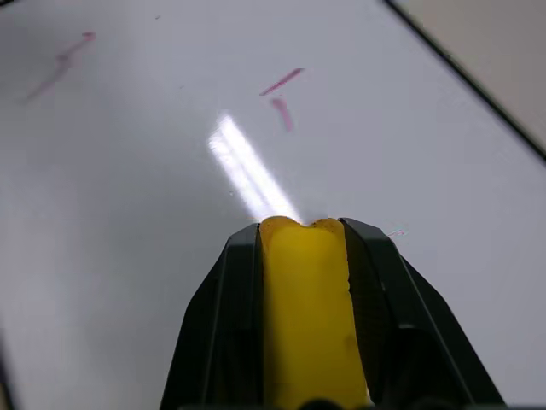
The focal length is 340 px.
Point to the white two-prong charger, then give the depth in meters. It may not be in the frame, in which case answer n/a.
n/a
